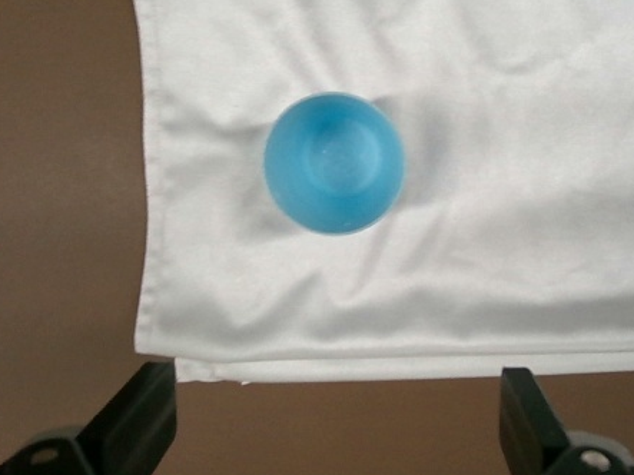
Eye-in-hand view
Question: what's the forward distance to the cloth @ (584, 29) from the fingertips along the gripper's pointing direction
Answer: roughly 8.7 inches

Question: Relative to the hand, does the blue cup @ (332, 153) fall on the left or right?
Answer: left

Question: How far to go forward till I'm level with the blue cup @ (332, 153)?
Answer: roughly 7.6 inches

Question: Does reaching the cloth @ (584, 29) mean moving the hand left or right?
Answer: right

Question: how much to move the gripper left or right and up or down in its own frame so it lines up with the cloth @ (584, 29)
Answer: right by 6.0 inches, up by 5.7 inches

